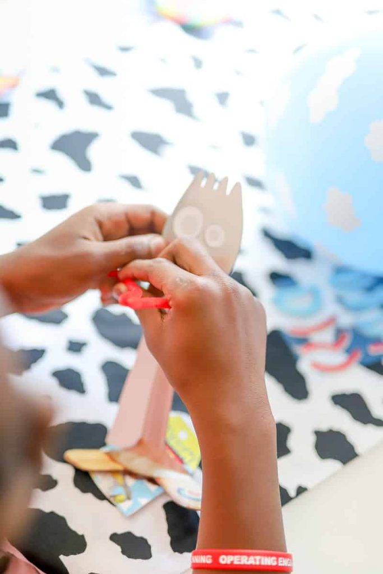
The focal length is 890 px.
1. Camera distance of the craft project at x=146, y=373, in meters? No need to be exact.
approx. 0.65 m
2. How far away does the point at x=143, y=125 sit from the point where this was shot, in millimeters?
approx. 925 mm
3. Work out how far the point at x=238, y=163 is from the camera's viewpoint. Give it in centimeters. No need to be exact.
approx. 91 cm
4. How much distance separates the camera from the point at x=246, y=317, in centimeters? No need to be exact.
approx. 53 cm
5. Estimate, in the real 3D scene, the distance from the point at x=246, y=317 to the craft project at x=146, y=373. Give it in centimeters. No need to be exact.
approx. 15 cm
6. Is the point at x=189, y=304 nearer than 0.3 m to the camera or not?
no
